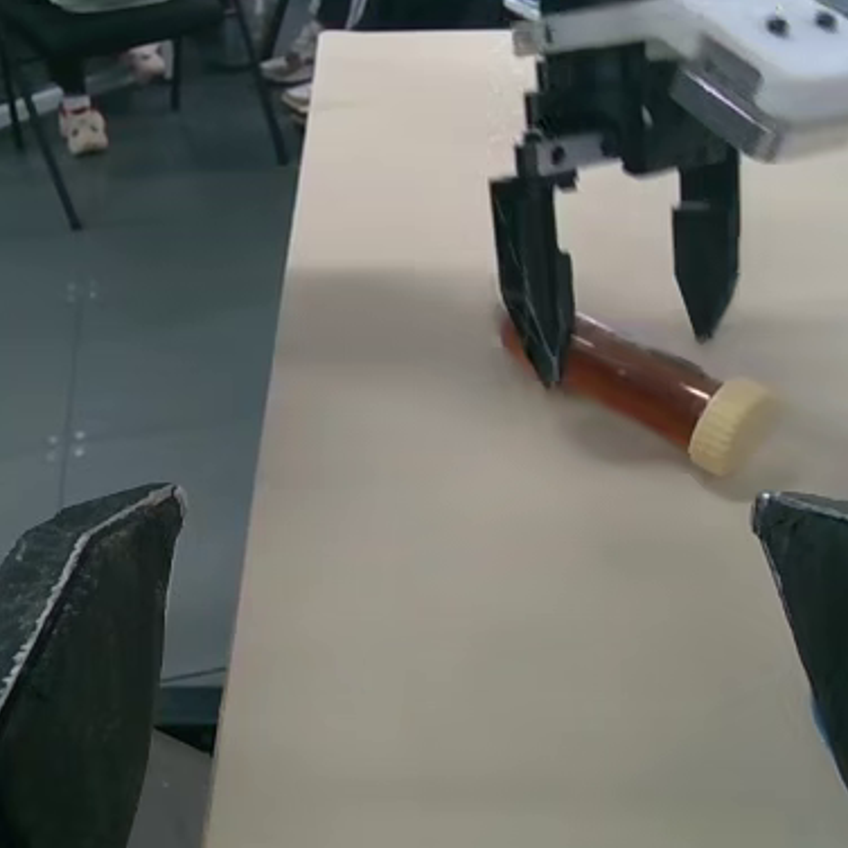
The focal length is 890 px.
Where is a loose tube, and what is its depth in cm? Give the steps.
Pixel: (641, 380)
Edge pixels: (566, 362), (761, 439)
Apparent size = √((761 − 566)² + (439 − 362)²) = 210 px
Physical size ≈ 7.0 cm
Depth = focal length × physical size / apparent size = 890 × 7.0 / 210 = 29.7 cm
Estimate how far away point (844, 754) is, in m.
0.084
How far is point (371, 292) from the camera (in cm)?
38.4
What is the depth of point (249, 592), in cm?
26.4
